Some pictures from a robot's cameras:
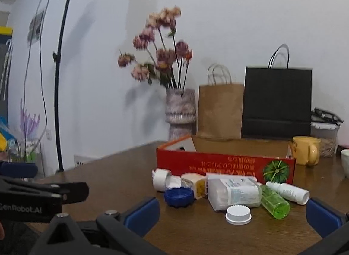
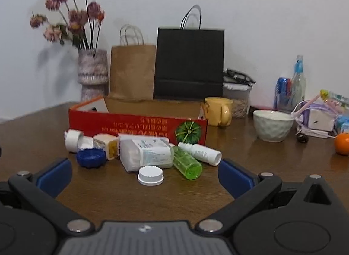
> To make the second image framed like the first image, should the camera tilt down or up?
up
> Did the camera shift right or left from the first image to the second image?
right
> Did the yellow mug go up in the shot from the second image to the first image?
no
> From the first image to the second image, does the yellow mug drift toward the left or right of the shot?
left
